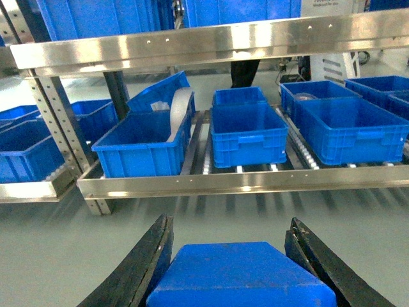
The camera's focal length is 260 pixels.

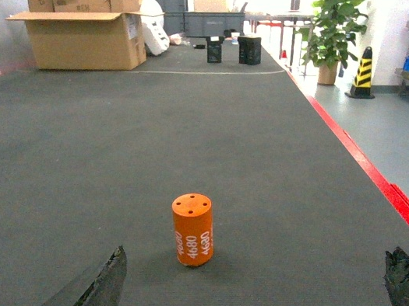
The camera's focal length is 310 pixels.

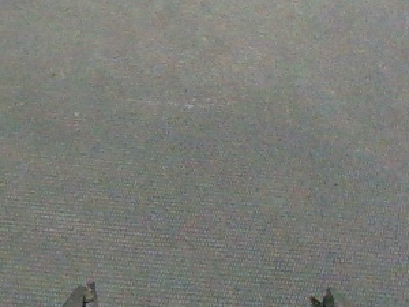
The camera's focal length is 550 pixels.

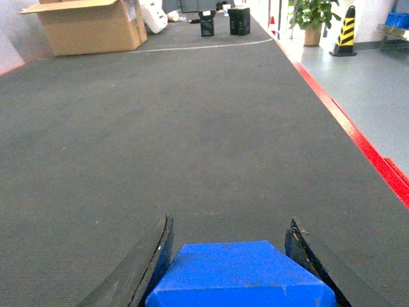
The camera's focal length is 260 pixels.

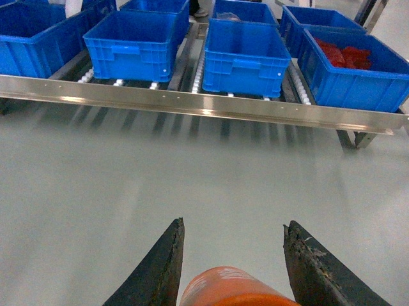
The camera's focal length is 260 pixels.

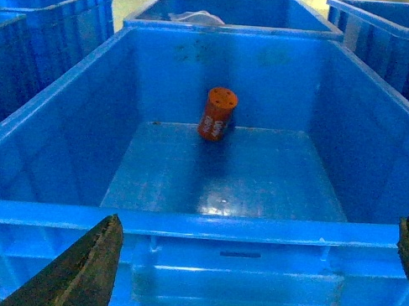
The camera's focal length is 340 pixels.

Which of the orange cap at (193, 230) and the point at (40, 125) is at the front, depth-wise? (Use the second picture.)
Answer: The orange cap at (193, 230)
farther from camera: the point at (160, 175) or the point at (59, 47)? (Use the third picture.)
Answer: The point at (59, 47)
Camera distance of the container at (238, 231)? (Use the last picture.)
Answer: 0.154 metres
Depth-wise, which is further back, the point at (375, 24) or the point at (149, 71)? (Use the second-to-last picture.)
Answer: The point at (375, 24)
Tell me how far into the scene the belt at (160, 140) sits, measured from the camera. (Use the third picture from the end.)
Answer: 0.578 metres
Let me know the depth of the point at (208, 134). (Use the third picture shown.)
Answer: 0.330 metres
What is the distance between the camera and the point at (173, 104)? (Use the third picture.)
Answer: 0.343 metres
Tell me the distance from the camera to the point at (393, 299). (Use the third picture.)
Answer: 0.277 metres
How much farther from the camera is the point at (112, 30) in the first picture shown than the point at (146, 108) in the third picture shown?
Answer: 0.455 metres
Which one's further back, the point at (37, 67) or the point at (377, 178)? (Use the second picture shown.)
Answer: The point at (37, 67)
